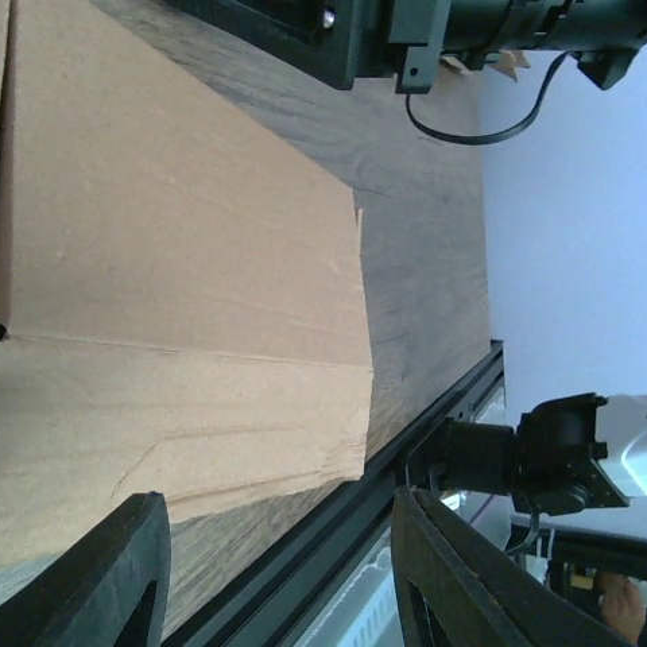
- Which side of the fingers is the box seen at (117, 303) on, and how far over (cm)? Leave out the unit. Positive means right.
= -4
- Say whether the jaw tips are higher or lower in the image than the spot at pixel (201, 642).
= higher
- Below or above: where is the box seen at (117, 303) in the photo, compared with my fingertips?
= above
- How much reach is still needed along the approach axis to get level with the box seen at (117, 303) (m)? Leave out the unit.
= 0.05
